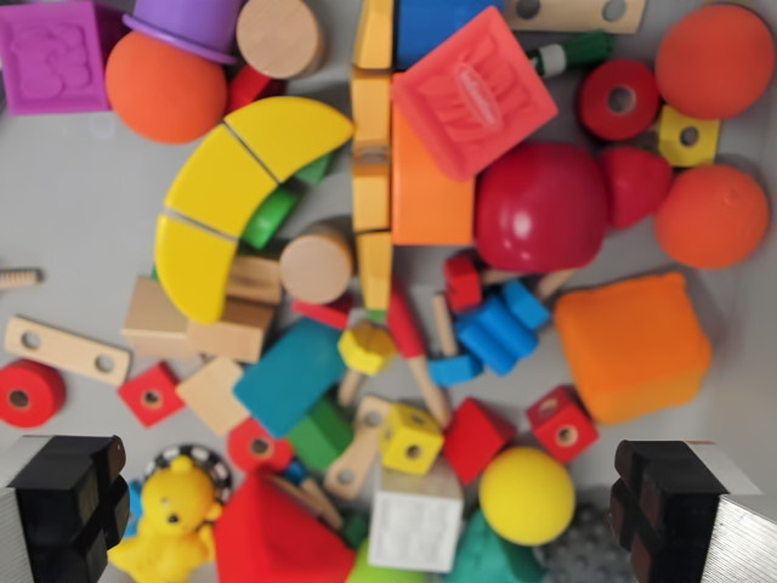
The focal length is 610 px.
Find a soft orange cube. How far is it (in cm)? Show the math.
Pixel: (631, 344)
Opposite edges: (617, 282), (654, 411)
Apparent span = √((654 - 617)² + (411 - 282)²) = 134 px
Real span ≈ 9.0 cm
Distance from the camera = focal length × real span / apparent span = 610 × 9.0 / 134 = 41.0 cm
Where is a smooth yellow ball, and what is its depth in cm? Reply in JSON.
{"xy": [526, 493], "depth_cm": 39.7}
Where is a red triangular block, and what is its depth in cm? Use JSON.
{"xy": [272, 535], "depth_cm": 39.8}
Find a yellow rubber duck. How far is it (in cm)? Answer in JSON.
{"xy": [169, 524], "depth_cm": 42.8}
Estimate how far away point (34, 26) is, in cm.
31.9
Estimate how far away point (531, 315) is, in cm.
38.4
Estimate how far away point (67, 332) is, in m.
0.42
